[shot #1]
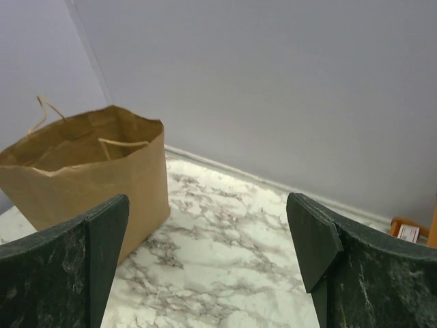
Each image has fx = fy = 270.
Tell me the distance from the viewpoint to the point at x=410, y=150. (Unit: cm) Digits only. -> 57.7
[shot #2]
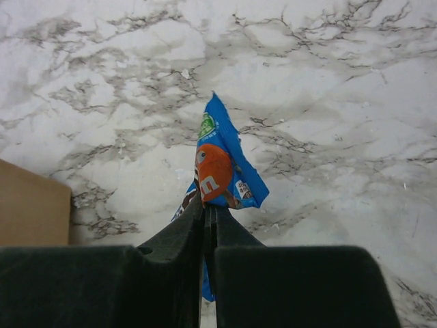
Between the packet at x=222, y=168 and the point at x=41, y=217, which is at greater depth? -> point at x=41, y=217
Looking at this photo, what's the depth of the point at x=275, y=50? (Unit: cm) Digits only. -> 28.1
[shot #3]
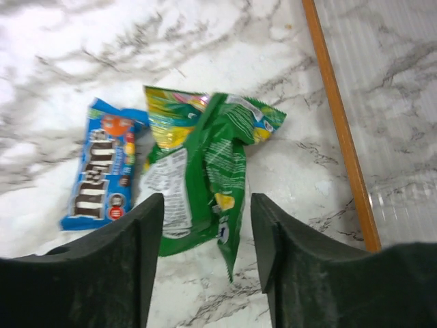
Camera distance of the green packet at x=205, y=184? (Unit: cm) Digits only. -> 19.8
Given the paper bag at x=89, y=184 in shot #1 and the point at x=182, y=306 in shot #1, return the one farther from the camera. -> point at x=182, y=306 in shot #1
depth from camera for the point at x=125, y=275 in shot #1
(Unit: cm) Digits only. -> 60.1
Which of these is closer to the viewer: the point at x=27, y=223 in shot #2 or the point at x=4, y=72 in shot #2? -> point at x=27, y=223 in shot #2
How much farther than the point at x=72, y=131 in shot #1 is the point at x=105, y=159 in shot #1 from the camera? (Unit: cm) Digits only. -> 8.8
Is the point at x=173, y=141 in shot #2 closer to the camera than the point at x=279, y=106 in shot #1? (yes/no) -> yes
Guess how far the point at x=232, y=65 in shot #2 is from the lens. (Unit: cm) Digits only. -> 29.1
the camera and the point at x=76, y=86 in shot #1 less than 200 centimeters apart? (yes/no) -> yes
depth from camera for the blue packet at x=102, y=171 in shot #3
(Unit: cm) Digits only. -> 23.6
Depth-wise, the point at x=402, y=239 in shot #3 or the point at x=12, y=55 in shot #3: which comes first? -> point at x=402, y=239 in shot #3
